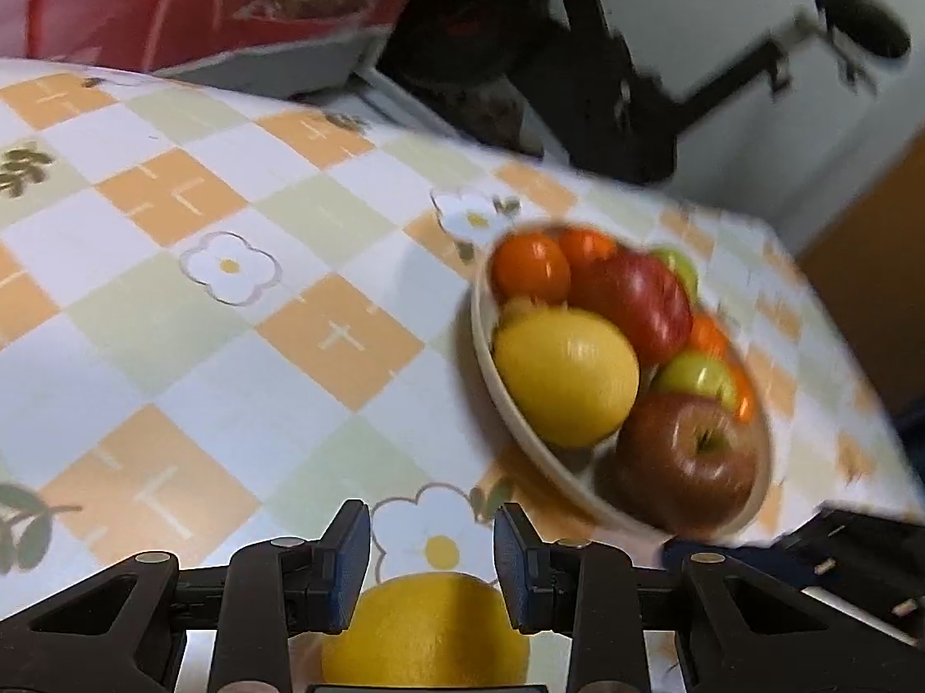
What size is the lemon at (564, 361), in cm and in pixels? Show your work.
Real span ≈ 5.8 cm
Endpoints: (537, 312), (606, 434)
Span in pixels = √((606 - 537)² + (434 - 312)²) = 140 px
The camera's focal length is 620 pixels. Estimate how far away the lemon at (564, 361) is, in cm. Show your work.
Distance from the camera = focal length × real span / span in pixels = 620 × 5.8 / 140 = 25.7 cm
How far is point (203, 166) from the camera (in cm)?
28.7
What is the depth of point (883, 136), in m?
1.030
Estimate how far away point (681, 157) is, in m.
1.358
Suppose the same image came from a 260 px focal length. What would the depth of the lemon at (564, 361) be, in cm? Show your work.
Distance from the camera = focal length × real span / span in pixels = 260 × 5.8 / 140 = 10.8 cm
